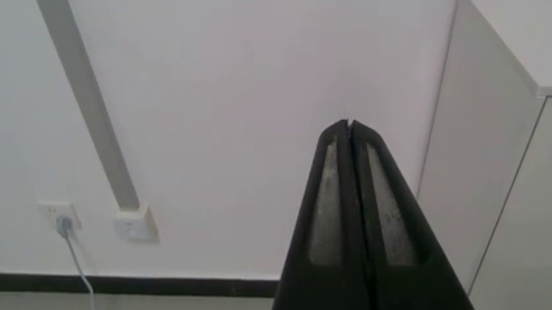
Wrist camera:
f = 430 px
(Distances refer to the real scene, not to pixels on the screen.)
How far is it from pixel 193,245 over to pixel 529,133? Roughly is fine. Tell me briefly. Somewhere around 737 millimetres.
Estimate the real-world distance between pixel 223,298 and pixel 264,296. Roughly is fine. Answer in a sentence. I'd say 100 millimetres.
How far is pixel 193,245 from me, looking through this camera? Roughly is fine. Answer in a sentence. I'd estimate 935 millimetres.
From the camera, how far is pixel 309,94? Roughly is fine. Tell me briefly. Estimated at 670 millimetres.
